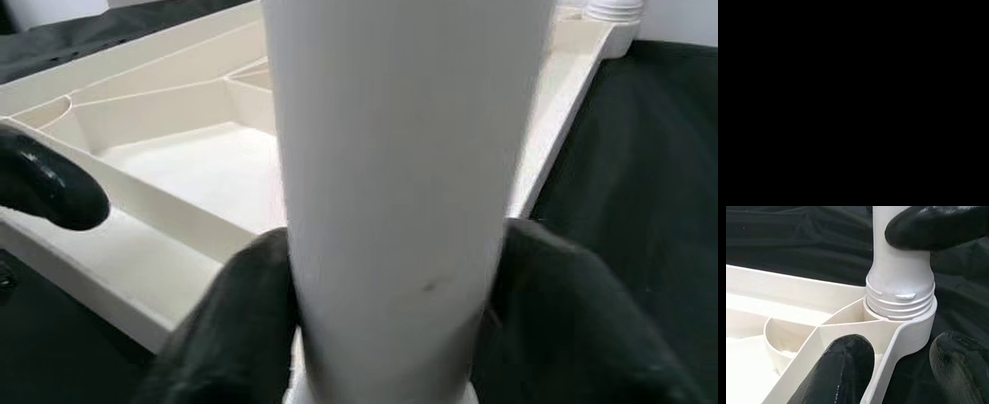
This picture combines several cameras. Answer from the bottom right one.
[request] how far past the threaded collar @ (899, 298) is the spot at pixel (738, 340), depth-wise
[reply] 5.6 centimeters
[request] What's the additional depth of the spot at pixel (771, 371) compared with the spot at pixel (895, 278)?
[reply] 2.7 centimeters
[request] How far does the camera sit from the spot at pixel (867, 376)?
[reply] 9.3 centimeters
[request] From where this photo was taken, how far away is the spot at pixel (822, 329)?
[reply] 19.3 centimeters
[request] In this image, is the spot at pixel (860, 386) over 20 centimeters away from the camera?
[reply] no
